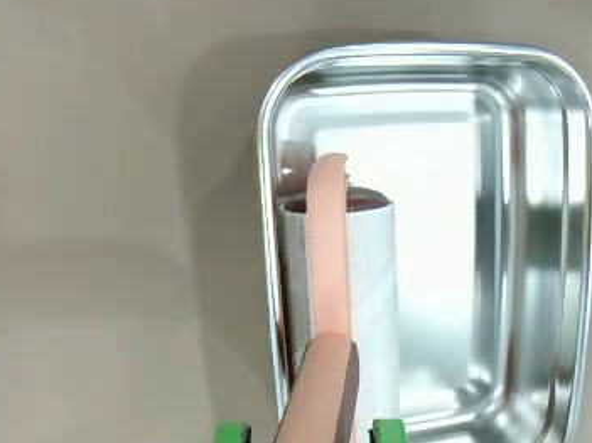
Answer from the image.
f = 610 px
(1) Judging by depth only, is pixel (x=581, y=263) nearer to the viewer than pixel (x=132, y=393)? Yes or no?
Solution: yes
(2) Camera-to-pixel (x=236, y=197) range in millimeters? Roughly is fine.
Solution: around 256 mm
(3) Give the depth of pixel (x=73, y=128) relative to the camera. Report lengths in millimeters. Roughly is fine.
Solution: around 241 mm
